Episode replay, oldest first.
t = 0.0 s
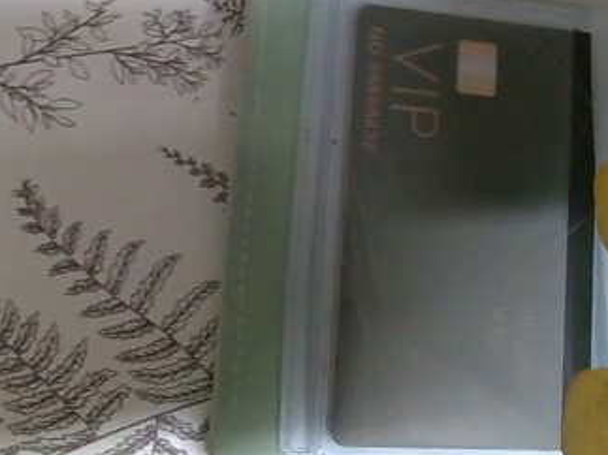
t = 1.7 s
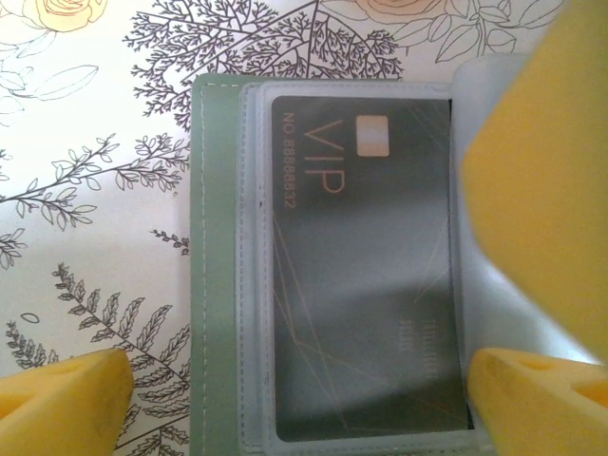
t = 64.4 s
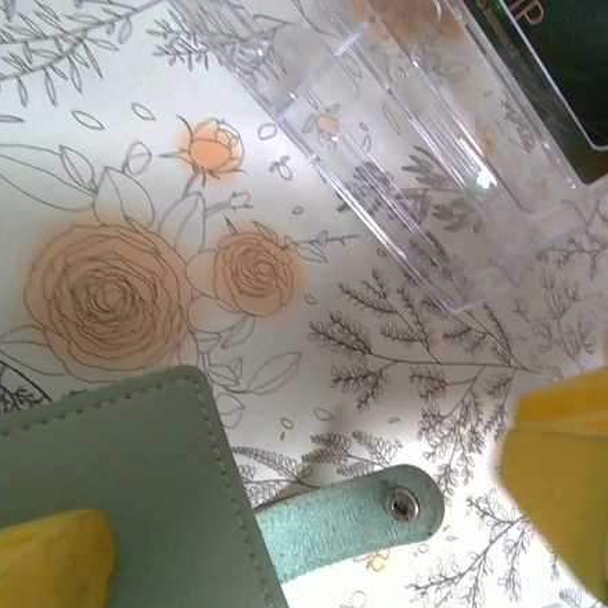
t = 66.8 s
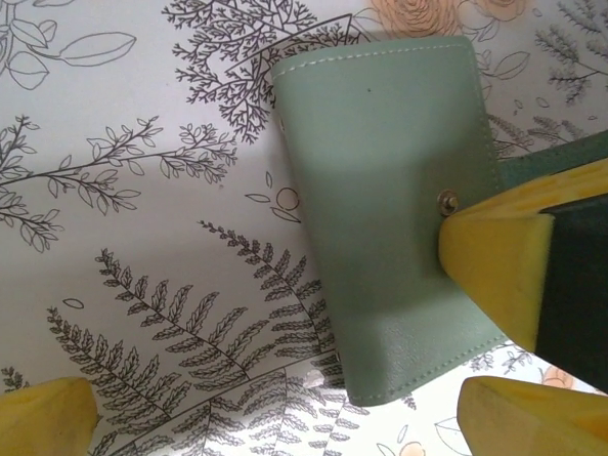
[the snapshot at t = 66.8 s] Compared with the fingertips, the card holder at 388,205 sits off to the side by 1.2in to the right.
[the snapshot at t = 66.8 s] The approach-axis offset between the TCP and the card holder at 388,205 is 1.7in.
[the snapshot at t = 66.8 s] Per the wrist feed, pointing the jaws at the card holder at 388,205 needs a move up.
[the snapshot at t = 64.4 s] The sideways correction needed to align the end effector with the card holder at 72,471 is 2.2in to the left.
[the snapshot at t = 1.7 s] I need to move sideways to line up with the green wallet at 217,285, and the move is 1.0in to the left.
